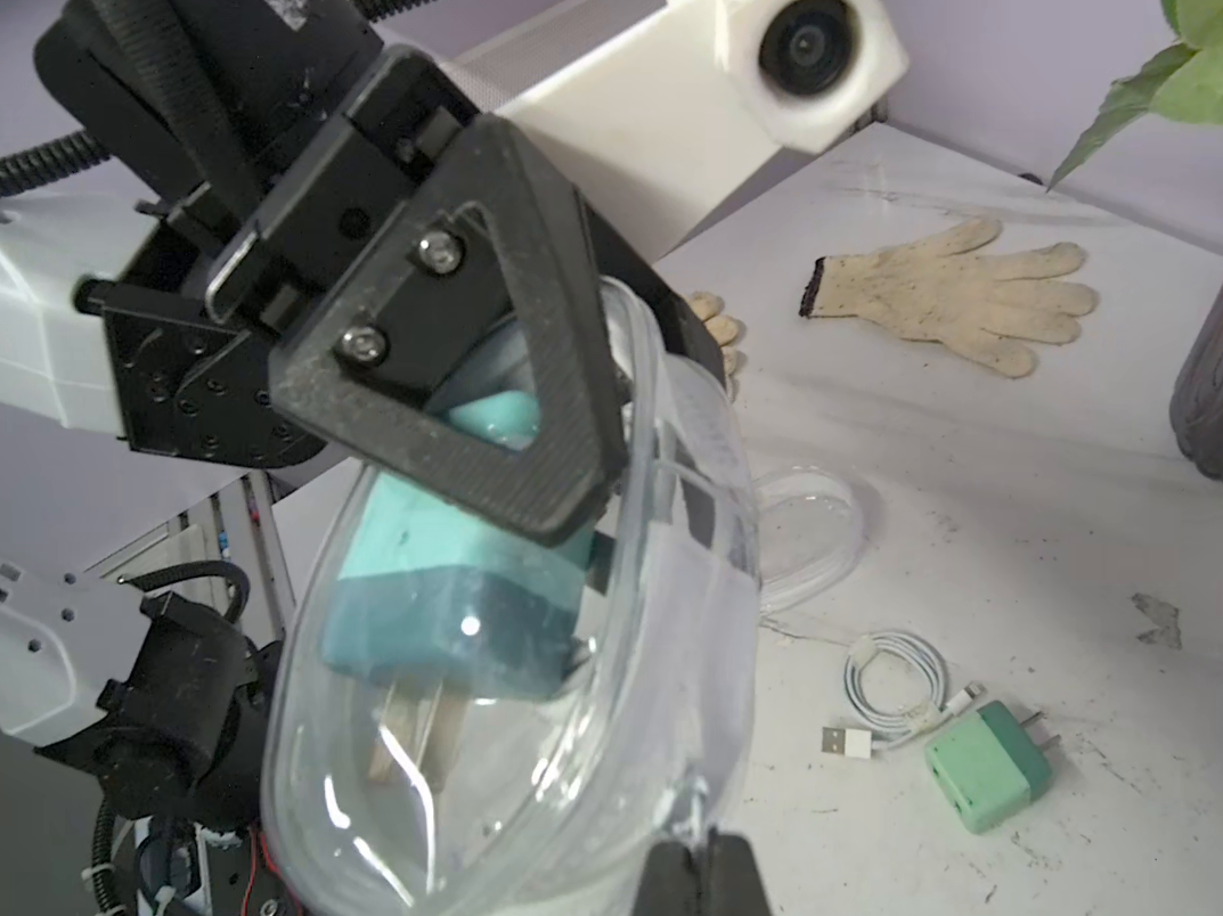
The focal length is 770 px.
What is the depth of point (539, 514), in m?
0.10
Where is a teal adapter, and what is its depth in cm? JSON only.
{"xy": [440, 597], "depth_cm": 11.7}
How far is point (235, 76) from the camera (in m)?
0.19
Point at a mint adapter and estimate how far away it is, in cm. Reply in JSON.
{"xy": [985, 766], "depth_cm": 36.8}
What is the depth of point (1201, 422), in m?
0.45
